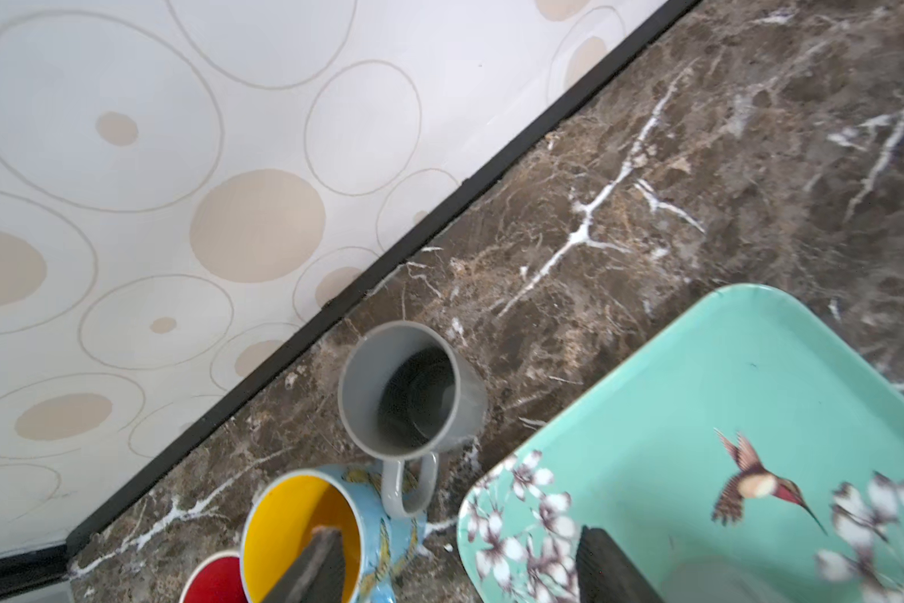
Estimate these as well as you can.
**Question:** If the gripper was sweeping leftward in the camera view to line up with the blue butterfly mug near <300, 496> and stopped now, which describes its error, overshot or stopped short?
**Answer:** stopped short

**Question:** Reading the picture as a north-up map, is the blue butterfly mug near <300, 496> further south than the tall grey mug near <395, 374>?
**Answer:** yes

